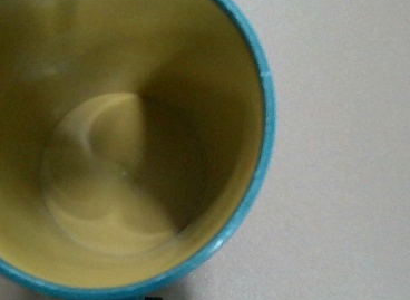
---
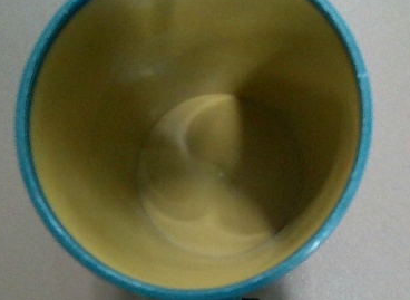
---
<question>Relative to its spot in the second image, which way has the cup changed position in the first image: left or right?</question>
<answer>left</answer>
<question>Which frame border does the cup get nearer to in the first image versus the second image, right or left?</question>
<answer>left</answer>
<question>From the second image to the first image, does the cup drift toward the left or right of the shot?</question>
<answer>left</answer>
